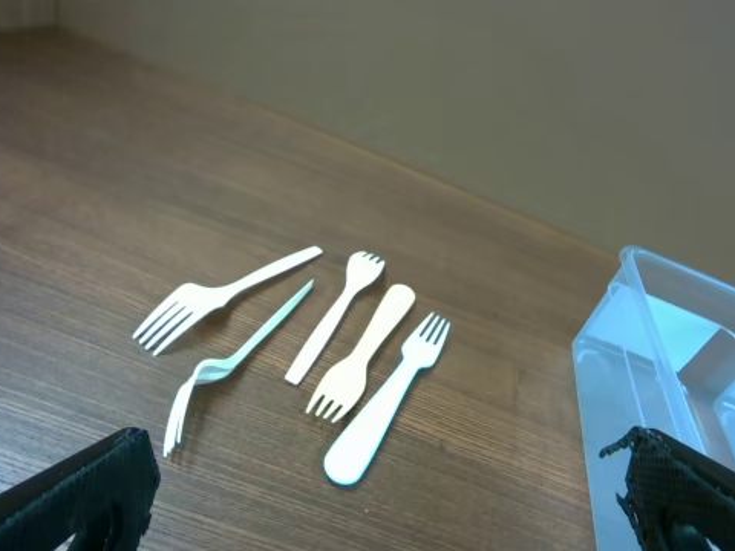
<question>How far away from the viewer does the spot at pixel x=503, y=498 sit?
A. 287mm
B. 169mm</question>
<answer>A. 287mm</answer>
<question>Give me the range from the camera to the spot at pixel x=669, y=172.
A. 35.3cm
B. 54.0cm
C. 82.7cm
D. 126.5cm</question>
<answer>B. 54.0cm</answer>
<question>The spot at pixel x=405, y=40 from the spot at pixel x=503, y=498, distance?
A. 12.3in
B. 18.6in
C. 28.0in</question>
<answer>B. 18.6in</answer>
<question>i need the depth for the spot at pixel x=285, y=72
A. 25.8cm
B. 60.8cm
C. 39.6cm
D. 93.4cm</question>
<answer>B. 60.8cm</answer>
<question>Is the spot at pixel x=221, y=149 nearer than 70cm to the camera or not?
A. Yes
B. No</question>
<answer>A. Yes</answer>
